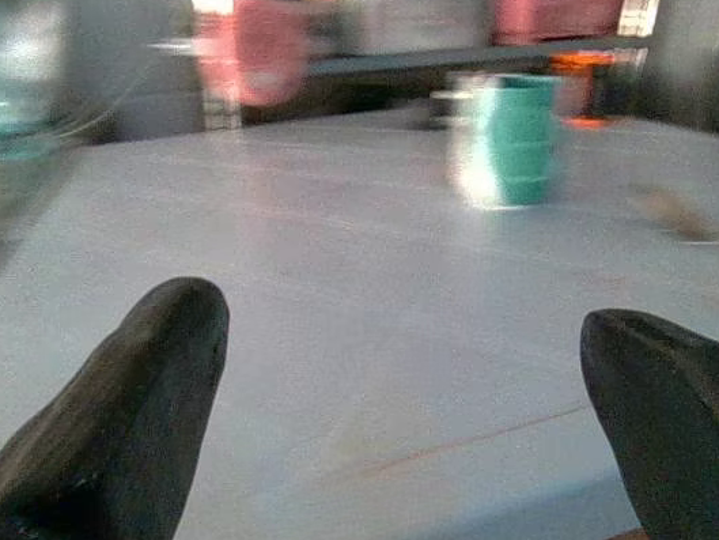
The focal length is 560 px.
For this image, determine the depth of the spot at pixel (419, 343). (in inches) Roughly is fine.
11 in, roughly.

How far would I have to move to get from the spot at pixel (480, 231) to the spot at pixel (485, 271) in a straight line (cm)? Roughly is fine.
That's roughly 7 cm.

